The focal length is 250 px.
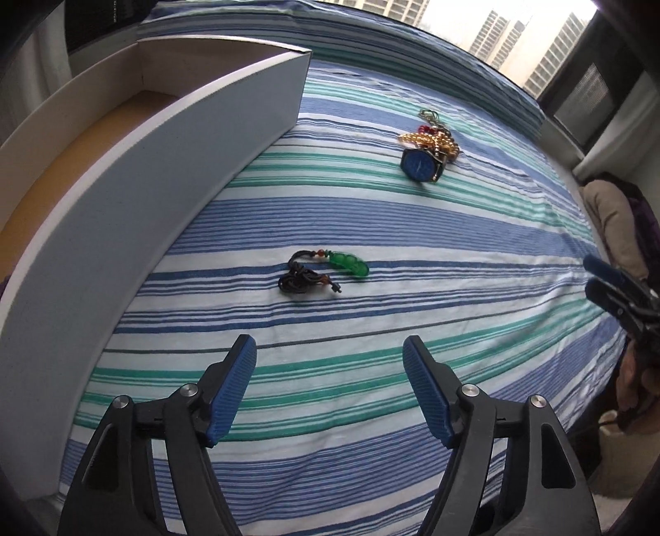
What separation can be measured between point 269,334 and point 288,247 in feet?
0.228

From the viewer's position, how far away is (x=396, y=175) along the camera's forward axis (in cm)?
26.8

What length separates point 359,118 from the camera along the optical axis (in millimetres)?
308

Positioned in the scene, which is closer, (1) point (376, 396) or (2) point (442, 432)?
(2) point (442, 432)

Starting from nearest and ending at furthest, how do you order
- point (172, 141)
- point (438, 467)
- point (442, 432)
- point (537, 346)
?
point (442, 432) < point (172, 141) < point (438, 467) < point (537, 346)

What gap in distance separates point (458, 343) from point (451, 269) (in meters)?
0.074

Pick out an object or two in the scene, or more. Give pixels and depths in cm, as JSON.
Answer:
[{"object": "green pendant", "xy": [350, 264], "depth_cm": 19.8}, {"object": "striped bedspread", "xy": [454, 248], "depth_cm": 24.1}]

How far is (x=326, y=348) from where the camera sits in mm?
171

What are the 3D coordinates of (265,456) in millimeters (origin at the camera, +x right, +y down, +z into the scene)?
(-40, 118, 129)

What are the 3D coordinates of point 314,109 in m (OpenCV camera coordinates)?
(-0.018, -0.222, 0.293)

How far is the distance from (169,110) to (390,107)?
363 millimetres

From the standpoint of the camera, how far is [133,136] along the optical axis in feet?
0.299

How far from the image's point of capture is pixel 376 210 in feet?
0.773

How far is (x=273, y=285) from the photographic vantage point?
181 millimetres

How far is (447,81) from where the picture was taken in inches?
18.03

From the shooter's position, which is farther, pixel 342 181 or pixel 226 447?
pixel 342 181

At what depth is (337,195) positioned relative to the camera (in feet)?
0.763

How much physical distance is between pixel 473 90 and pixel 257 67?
2.132 feet
